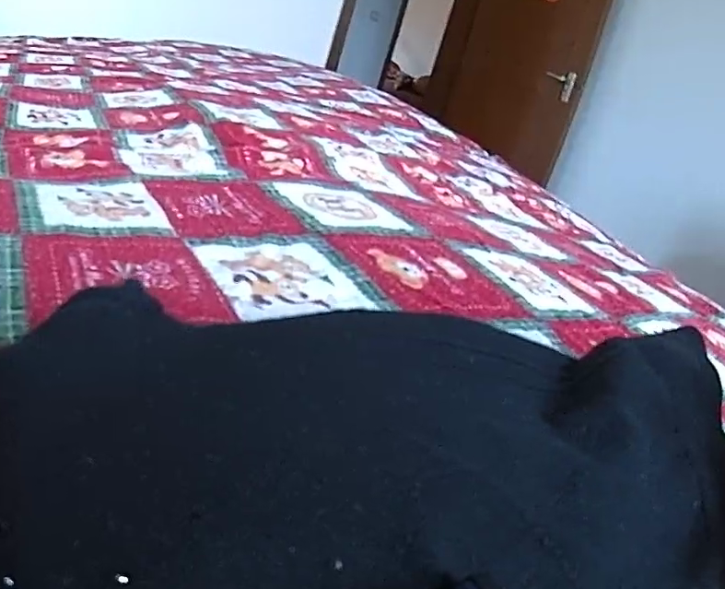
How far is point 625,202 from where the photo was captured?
2.374m

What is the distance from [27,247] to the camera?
223mm

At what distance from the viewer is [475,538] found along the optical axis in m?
0.119

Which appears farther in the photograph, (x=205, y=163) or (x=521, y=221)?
(x=521, y=221)

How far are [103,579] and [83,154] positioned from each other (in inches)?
14.50

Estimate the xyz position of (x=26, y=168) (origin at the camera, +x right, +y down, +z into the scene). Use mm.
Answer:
(-212, -94, 320)

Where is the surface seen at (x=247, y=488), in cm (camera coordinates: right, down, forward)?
(-2.3, 3.9, 10.7)

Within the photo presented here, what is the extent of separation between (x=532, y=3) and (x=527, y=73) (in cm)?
39.5

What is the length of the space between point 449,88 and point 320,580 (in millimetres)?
3271

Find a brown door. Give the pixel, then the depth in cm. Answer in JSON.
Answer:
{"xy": [542, 29], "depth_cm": 254.1}

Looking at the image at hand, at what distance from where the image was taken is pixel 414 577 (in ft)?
0.344

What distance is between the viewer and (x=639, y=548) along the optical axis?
0.468ft

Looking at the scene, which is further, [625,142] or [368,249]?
[625,142]

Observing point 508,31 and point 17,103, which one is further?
point 508,31

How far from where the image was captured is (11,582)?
8.0 centimetres

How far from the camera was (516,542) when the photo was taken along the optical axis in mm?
124

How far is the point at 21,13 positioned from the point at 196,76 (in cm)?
152.0

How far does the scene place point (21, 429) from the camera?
0.102 m
